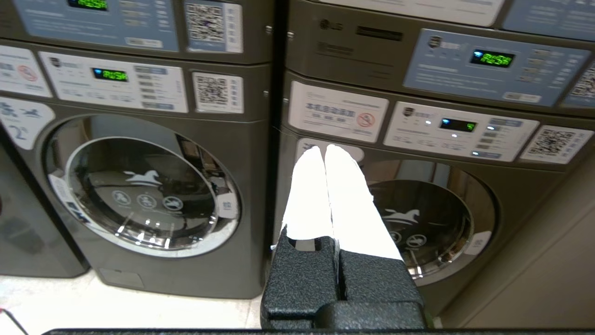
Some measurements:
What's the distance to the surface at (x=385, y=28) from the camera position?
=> 19.9 in.
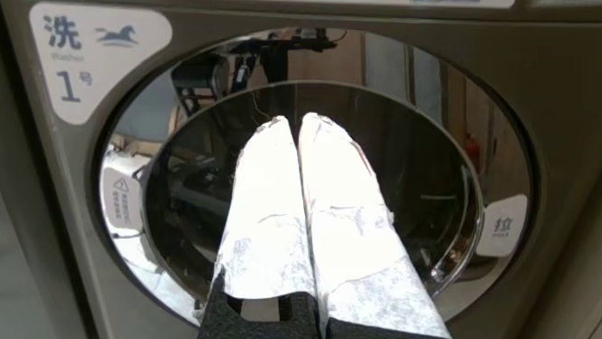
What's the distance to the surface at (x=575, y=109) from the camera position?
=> 25.3 in.
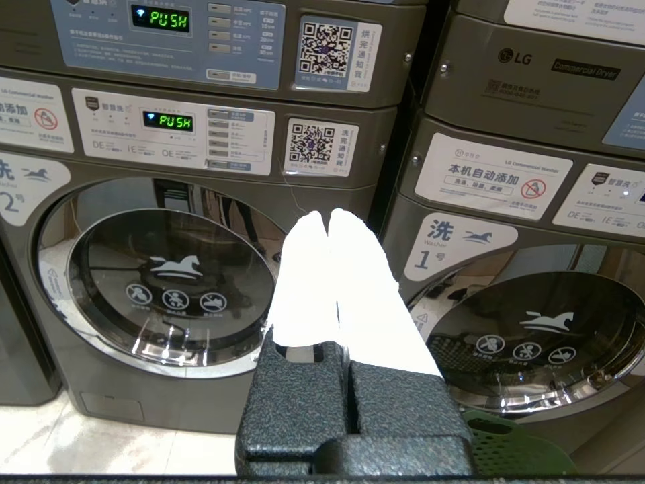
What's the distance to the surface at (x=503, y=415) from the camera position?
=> 39.8 in.
